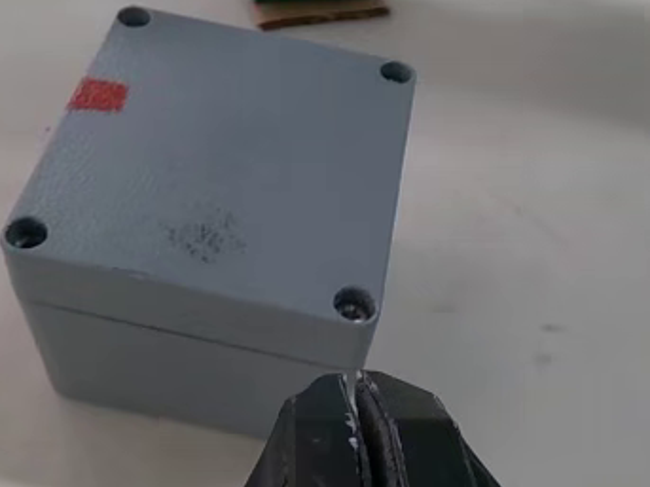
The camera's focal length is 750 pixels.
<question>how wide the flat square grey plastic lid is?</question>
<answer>around 71 millimeters</answer>
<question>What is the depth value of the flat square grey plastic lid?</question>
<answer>around 147 millimeters</answer>
